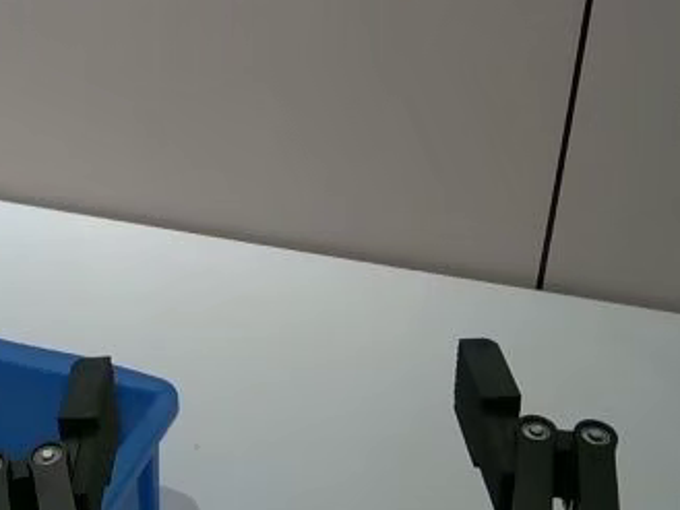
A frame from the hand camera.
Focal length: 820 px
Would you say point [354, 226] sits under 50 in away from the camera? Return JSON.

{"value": true}

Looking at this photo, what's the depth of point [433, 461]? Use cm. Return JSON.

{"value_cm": 43.7}

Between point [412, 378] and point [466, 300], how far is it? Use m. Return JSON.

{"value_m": 0.097}

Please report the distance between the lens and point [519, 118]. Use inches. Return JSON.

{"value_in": 21.3}

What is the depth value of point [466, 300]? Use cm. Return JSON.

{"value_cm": 57.2}

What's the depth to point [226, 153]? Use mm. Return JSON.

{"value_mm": 601}

